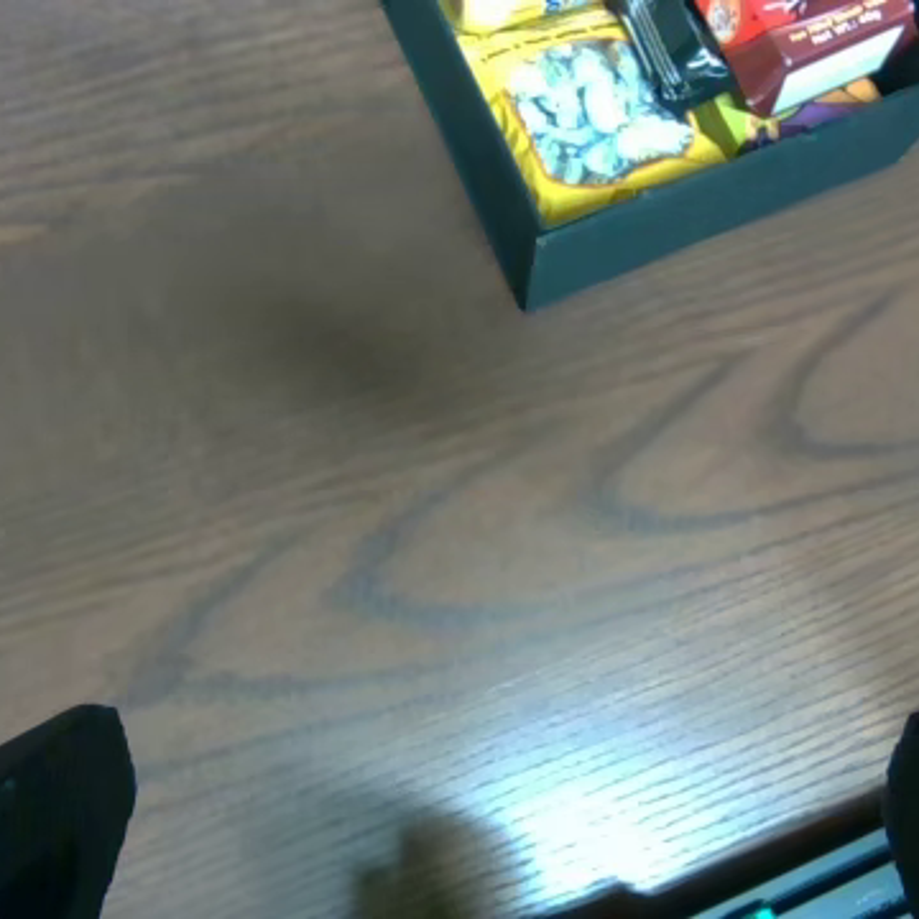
**Question:** Would you say the claw sits to the left of the yellow packet near (601, 144)?
A) No
B) Yes
**Answer:** B) Yes

**Question:** How should the gripper move sideways to get away from the small dark wrapper near (680, 59): to the left or to the right?
A) left
B) right
**Answer:** A) left

**Question:** Hey, if I nudge the gripper 10 cm forward, are the fingertips going to end up past the small dark wrapper near (680, 59)?
A) No
B) Yes
**Answer:** A) No

**Question:** Would the fingertips move past the yellow packet near (601, 144) with the gripper advancing 13 cm?
A) Yes
B) No
**Answer:** B) No

**Question:** Should the gripper go up or down in the frame to retreat from the yellow packet near (601, 144)?
A) down
B) up
**Answer:** A) down

**Question:** Which vertical direction in image space increases the gripper's clearance from the small dark wrapper near (680, 59)?
A) down
B) up
**Answer:** A) down

